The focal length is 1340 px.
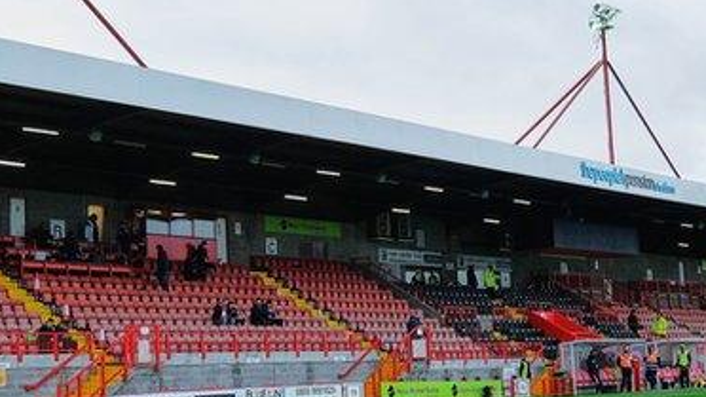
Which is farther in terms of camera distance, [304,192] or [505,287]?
[505,287]

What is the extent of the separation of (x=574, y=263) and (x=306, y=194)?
57.8ft

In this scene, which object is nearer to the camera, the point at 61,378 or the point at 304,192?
the point at 61,378

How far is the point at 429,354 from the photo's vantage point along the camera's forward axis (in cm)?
3800

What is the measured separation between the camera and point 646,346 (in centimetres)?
4267

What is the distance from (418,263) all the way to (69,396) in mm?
22991

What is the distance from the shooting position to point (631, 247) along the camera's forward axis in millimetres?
54713

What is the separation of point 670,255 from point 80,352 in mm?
40551

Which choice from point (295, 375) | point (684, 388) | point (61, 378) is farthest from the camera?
point (684, 388)

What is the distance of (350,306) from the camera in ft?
137

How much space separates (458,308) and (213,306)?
12030 mm

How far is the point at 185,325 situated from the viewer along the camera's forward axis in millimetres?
34444

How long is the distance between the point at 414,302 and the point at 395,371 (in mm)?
8696

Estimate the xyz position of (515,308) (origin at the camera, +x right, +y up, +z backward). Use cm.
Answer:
(590, -401, -4883)

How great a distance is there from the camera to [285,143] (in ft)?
115

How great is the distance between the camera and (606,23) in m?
52.0

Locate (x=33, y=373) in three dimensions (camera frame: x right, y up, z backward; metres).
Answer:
(-6.69, -3.65, -27.78)

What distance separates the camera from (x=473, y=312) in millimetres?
46501

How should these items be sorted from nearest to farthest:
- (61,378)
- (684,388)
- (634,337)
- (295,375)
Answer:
1. (61,378)
2. (295,375)
3. (684,388)
4. (634,337)

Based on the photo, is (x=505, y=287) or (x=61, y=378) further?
(x=505, y=287)

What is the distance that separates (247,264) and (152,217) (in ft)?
12.7

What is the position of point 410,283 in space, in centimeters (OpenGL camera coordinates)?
(204, -301, -4719)

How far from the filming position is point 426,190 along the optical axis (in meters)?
44.3
